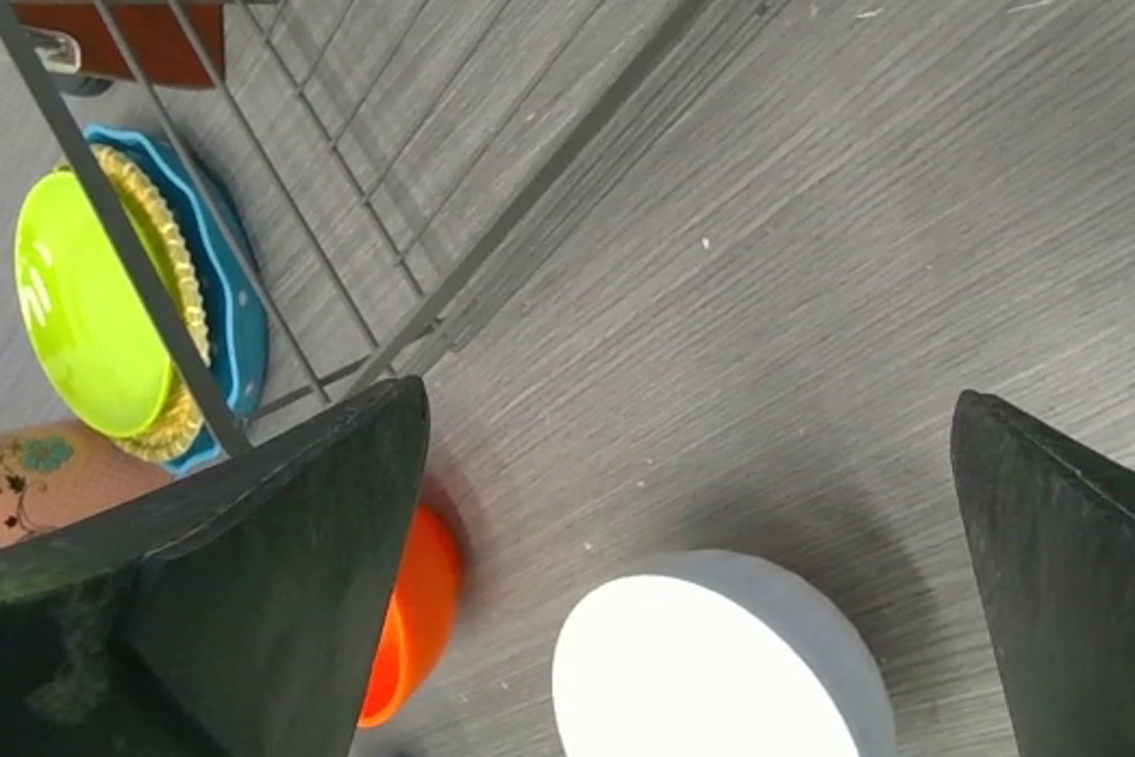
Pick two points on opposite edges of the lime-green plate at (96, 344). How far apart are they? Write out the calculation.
Actual size ≈ 14.7 cm
Edge pixels: (23, 203), (142, 430)
Apparent size = √((142 - 23)² + (430 - 203)²) = 256 px
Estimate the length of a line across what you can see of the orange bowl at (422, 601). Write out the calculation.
Actual size ≈ 8.2 cm
Edge pixels: (392, 715), (445, 524)
Apparent size = √((445 - 392)² + (715 - 524)²) = 198 px
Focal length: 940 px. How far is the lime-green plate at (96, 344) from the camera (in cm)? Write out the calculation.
Depth = focal length · actual size / apparent size = 940 · 14.7 / 256 = 54.0 cm
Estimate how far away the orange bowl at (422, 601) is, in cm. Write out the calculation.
Depth = focal length · actual size / apparent size = 940 · 8.2 / 198 = 38.9 cm
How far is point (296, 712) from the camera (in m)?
0.104
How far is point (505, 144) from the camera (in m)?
0.372
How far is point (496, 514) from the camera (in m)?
0.422
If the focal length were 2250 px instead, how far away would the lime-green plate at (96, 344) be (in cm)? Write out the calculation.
Depth = focal length · actual size / apparent size = 2250 · 14.7 / 256 = 129.2 cm
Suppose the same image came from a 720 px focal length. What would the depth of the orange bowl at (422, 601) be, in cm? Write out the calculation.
Depth = focal length · actual size / apparent size = 720 · 8.2 / 198 = 29.8 cm
